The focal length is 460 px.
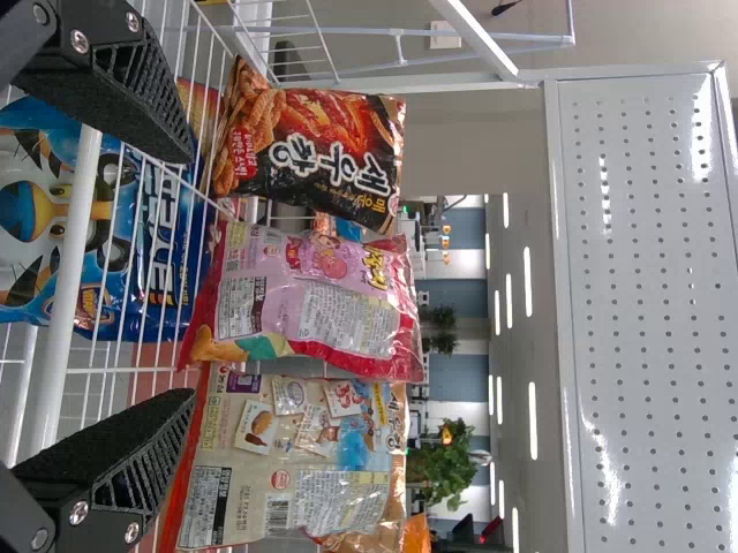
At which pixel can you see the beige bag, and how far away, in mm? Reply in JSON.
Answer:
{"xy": [288, 454], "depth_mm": 376}

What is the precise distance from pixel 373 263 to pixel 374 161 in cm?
11.3

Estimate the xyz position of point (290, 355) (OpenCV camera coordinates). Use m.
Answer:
(-0.077, 0.075, 0.415)

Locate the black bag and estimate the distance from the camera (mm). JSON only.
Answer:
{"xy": [313, 157], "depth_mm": 457}

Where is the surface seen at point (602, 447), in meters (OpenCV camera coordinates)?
(0.213, 0.163, 0.420)

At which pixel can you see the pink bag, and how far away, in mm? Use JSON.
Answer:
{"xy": [306, 302], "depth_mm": 402}

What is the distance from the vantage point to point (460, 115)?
5.603 ft

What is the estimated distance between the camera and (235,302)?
38.5 cm

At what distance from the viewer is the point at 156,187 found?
0.44 meters

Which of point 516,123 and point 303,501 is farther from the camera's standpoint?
point 516,123

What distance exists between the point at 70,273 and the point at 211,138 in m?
0.25

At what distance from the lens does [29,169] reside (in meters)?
0.41

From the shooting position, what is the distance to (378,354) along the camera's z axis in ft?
1.39

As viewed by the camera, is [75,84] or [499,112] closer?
[75,84]

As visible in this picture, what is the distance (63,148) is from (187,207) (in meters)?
0.12

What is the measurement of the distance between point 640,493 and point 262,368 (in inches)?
14.47

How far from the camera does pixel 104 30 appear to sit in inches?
4.24

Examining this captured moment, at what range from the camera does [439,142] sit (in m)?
1.86

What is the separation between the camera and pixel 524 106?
5.363ft

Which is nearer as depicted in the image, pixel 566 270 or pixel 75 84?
pixel 75 84
